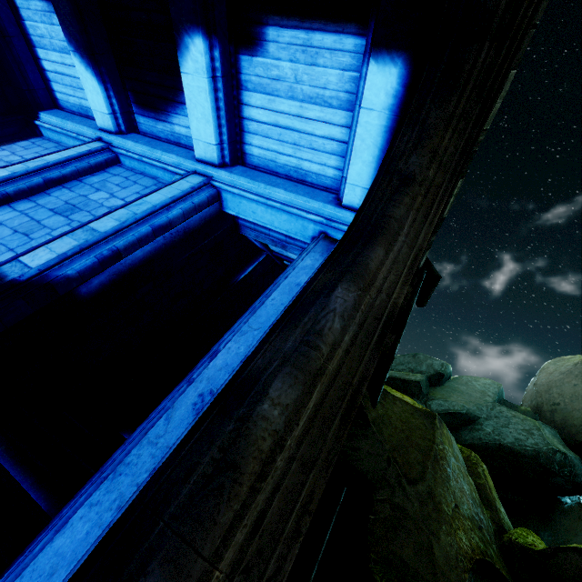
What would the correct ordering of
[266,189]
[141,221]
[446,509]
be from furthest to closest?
[266,189] > [141,221] > [446,509]

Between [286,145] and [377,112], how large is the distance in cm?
198

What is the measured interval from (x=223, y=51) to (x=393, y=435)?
6154 mm

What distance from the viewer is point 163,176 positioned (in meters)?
6.56

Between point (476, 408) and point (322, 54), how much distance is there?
13922 mm

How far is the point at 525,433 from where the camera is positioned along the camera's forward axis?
36.3ft

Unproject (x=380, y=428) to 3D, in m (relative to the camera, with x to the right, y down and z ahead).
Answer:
(0.99, 1.52, 3.22)

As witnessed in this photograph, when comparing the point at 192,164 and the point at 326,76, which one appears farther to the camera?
the point at 192,164

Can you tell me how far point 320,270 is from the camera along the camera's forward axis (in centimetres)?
238

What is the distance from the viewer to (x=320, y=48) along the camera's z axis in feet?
13.9

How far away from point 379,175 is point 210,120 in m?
3.92

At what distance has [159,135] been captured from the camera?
6895 millimetres

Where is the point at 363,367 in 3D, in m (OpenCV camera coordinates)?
(0.44, 0.46, 1.76)

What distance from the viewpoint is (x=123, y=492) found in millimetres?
2426

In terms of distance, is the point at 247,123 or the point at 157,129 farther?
the point at 157,129

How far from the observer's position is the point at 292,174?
5.73m

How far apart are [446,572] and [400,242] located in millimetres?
2612

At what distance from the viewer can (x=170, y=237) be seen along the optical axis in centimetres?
526

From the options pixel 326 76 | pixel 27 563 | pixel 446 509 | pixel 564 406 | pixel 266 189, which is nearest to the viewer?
pixel 27 563

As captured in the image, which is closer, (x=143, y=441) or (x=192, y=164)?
(x=143, y=441)

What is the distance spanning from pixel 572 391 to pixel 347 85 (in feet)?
46.8

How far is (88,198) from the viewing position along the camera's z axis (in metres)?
5.83

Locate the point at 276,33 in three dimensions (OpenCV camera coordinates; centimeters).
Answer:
(-21, -391, 441)
